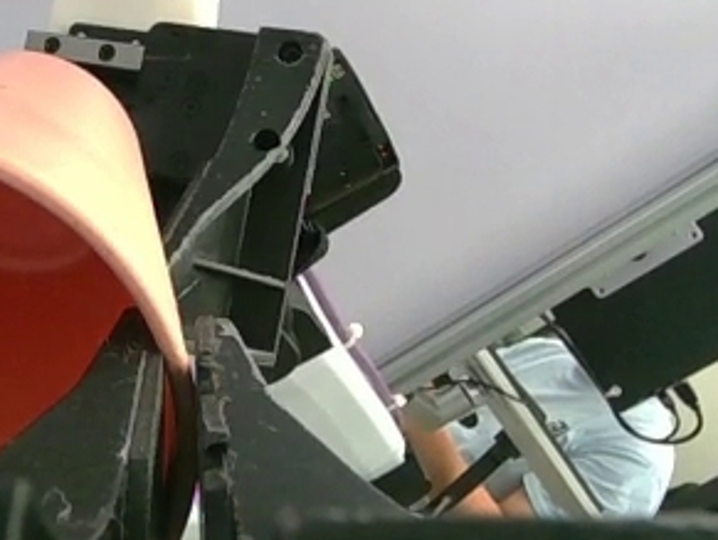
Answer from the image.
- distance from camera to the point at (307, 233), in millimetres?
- Its depth is about 403 mm.
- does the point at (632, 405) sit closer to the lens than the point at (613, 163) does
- no
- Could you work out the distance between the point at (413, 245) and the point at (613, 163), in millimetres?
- Somewhere around 176 mm.
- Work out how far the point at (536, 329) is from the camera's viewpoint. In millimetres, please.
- Looks like 1002 mm.
